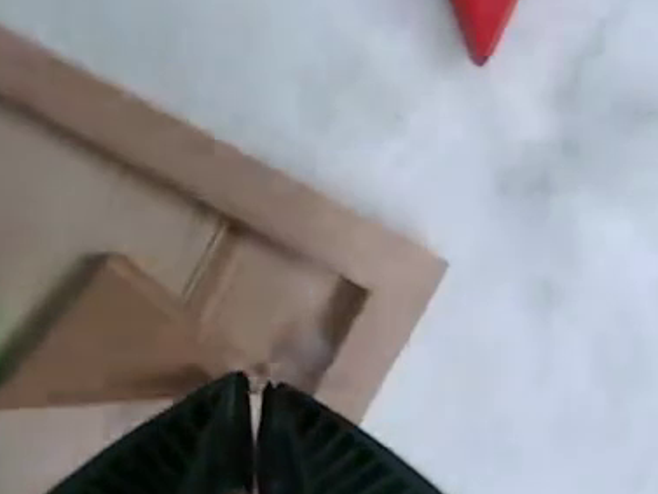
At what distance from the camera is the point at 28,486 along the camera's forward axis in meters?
0.14

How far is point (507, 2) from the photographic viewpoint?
125 mm

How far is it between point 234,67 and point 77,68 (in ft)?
0.08

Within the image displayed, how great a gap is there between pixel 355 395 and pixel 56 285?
54 mm

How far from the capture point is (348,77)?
131mm

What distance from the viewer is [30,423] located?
13.3 centimetres

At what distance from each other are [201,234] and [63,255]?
0.02 meters

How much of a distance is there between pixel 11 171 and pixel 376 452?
74mm

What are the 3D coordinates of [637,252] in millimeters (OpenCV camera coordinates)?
(53, 1, 139)

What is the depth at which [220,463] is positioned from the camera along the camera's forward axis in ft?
0.36

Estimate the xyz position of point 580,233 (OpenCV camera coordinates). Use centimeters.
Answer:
(4.3, -0.2, 13.8)

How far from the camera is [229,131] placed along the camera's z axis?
13.1 cm

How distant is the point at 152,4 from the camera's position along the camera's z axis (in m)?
0.13

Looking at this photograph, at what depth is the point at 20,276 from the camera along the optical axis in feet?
0.43

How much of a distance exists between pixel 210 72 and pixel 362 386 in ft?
0.19

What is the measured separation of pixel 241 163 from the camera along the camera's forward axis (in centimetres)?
12.8

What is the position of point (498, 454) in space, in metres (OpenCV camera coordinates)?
(0.030, 0.037, 0.142)
